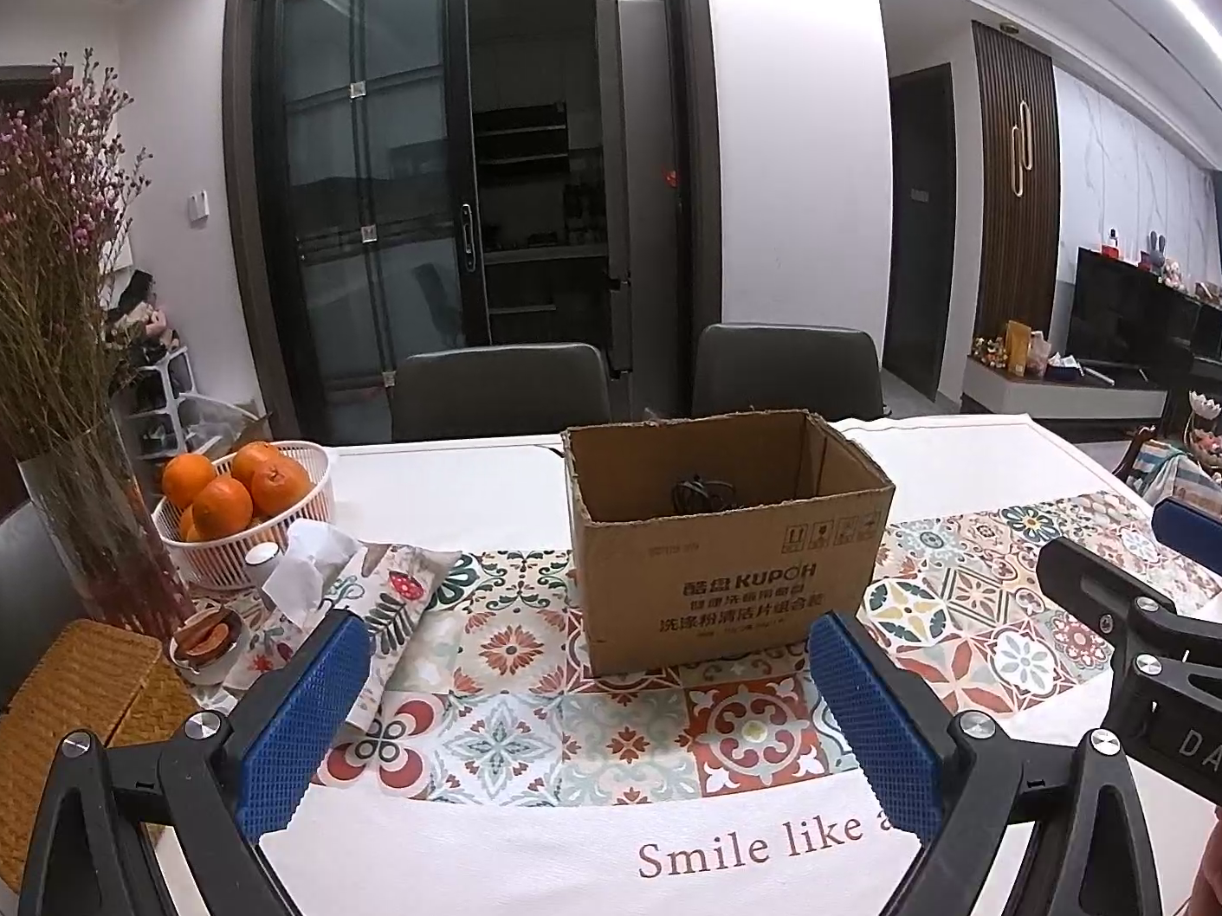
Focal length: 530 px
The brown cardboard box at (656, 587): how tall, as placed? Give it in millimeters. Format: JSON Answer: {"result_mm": 146}
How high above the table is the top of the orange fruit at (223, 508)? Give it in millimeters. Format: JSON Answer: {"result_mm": 119}
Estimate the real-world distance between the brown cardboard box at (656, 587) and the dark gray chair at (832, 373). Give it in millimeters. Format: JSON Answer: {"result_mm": 758}
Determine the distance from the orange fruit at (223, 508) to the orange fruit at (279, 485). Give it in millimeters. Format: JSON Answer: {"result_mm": 69}
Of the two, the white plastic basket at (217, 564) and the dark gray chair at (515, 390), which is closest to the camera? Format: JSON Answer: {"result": "white plastic basket"}
